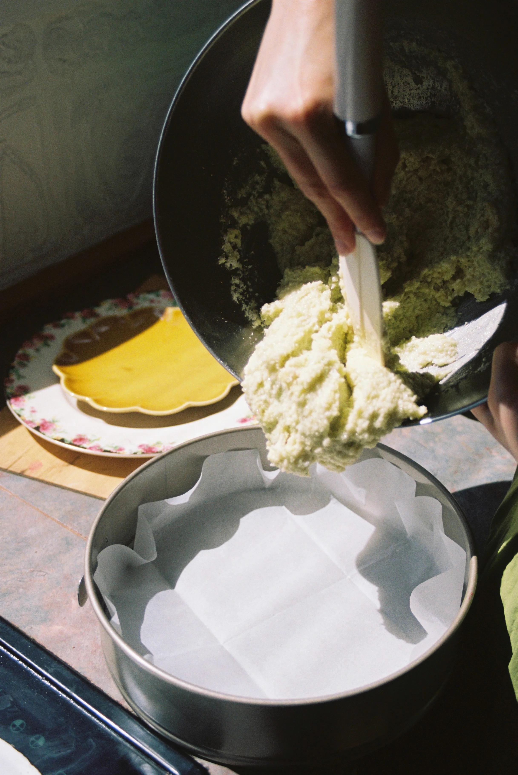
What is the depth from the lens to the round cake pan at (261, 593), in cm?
41.9
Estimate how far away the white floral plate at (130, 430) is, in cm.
77.6
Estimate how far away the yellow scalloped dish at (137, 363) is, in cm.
86.6
